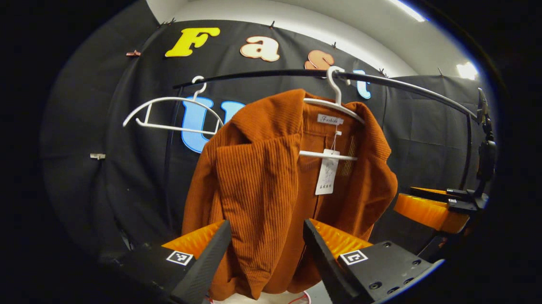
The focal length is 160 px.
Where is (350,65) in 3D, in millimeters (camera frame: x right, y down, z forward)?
(602, -734, 861)

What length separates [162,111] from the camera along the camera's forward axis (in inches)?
24.90

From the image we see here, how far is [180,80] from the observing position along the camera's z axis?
63.6cm

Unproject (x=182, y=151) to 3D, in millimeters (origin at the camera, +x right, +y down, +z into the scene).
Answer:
(-440, -5, 674)

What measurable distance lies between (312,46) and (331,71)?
90.1cm

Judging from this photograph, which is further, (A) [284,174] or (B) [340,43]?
(B) [340,43]

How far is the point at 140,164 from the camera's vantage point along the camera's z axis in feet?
2.044

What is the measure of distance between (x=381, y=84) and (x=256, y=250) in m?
0.382

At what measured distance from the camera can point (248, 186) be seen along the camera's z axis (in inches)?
7.37

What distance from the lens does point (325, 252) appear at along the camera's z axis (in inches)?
3.04

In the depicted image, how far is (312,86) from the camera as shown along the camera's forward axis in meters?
0.794

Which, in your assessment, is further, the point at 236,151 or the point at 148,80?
the point at 148,80

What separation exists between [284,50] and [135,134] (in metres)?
1.050

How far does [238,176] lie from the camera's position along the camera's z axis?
0.604ft

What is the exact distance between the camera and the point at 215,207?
183 millimetres

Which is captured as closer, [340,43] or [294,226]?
[294,226]

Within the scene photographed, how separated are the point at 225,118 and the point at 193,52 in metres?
0.544

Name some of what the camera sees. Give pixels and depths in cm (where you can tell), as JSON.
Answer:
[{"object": "empty white hanger", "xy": [173, 115]}, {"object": "rust-orange corduroy jacket", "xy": [267, 187], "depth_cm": 18.8}, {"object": "dark curved rail", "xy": [416, 91]}, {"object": "white tag", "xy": [328, 172], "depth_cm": 26.8}]
